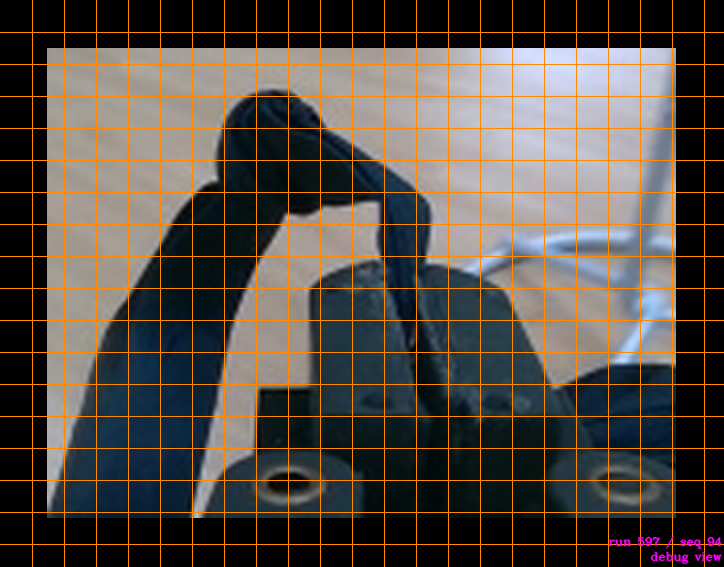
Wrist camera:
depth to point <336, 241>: 327 mm
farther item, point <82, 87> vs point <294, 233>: point <82, 87>
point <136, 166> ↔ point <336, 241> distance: 96 mm
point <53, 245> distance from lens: 323 mm
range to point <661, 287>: 307 mm
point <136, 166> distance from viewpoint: 364 mm
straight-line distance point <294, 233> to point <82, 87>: 155 mm
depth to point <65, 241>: 324 mm
